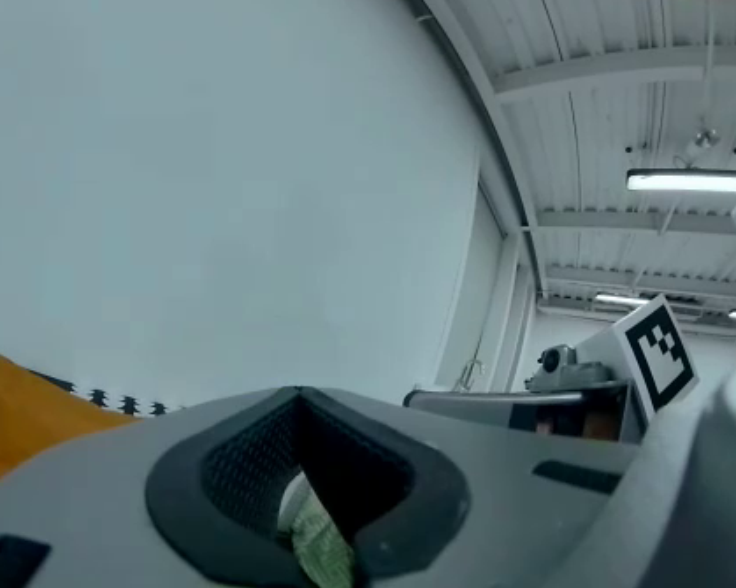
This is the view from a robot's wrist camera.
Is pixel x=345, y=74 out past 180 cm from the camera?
no
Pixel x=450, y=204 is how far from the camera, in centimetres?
approximately 144.4 cm
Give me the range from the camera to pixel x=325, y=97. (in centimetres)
approximately 70.1 cm
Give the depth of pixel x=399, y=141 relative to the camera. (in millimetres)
approximately 1021 mm
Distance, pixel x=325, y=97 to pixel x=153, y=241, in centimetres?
approximately 67.9 cm
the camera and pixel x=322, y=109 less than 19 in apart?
no
